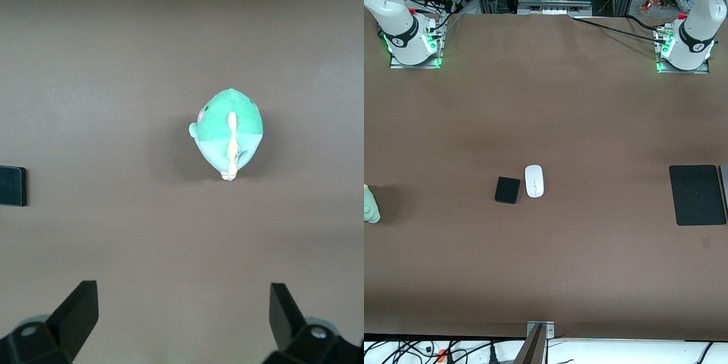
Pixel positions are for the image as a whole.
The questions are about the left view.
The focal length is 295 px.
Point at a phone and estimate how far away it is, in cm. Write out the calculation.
Pixel: (8, 186)
Opposite edges: (7, 166), (7, 205)
Span in pixels = 205 - 166 = 39 px
Physical span ≈ 8.4 cm
Depth = focal length × physical span / span in pixels = 295 × 8.4 / 39 = 63.5 cm
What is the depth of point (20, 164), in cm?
62.7
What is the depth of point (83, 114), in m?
0.608
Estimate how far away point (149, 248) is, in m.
0.649
